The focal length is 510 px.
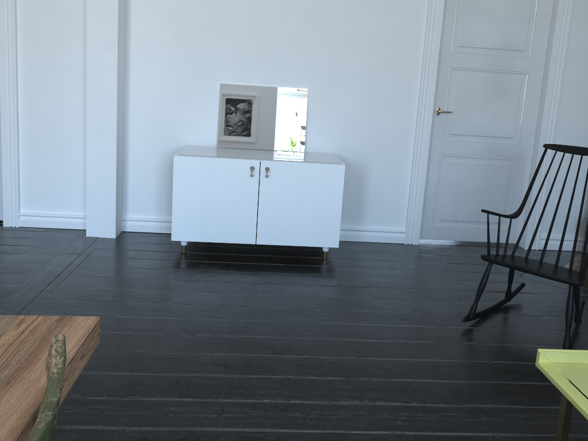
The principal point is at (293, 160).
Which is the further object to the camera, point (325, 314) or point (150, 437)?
point (325, 314)

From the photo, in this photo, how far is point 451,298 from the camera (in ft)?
10.5

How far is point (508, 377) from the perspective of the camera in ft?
7.67

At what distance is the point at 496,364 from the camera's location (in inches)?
96.2

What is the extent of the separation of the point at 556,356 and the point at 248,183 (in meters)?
8.23

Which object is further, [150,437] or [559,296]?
[559,296]

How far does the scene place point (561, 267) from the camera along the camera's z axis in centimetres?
290

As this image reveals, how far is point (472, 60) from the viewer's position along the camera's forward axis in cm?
413

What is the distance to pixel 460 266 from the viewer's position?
381 cm

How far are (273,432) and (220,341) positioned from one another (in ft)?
2.27

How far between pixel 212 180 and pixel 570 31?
3.09 m

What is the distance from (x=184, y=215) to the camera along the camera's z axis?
3.57 meters

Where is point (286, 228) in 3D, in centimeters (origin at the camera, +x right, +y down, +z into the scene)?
(-5, 49, 362)

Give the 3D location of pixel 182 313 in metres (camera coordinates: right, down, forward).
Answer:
(-0.61, 0.84, 2.76)

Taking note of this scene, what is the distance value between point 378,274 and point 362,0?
6.86 feet

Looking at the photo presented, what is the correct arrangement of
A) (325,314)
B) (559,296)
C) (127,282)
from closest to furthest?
(325,314) → (127,282) → (559,296)

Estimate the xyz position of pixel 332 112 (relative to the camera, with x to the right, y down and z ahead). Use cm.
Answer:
(31, -38, 408)

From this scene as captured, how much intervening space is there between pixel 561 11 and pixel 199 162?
121 inches

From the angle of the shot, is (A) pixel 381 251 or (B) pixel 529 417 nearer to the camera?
(B) pixel 529 417

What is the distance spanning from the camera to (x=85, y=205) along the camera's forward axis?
13.4 ft

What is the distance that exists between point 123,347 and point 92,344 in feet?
4.57

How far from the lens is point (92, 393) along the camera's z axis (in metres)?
2.03

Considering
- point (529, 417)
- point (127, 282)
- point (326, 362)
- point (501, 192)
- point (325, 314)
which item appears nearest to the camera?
point (529, 417)
